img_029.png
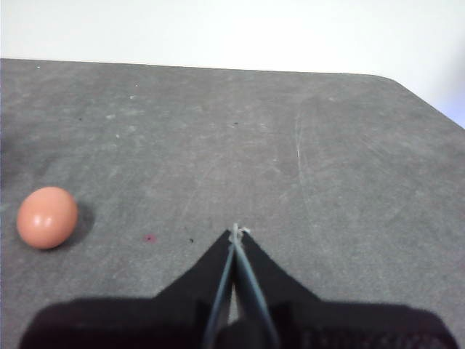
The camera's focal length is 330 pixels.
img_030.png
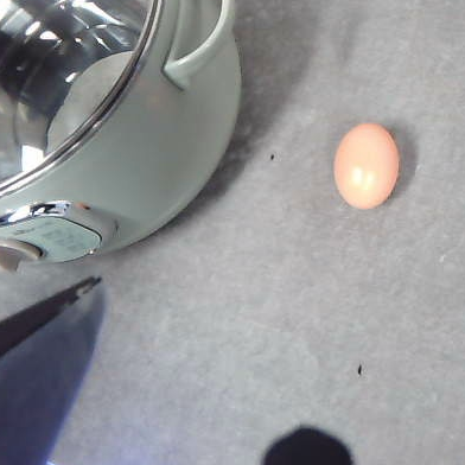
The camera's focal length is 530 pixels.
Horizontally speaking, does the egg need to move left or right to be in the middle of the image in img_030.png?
Left
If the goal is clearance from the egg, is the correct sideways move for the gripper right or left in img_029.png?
Right
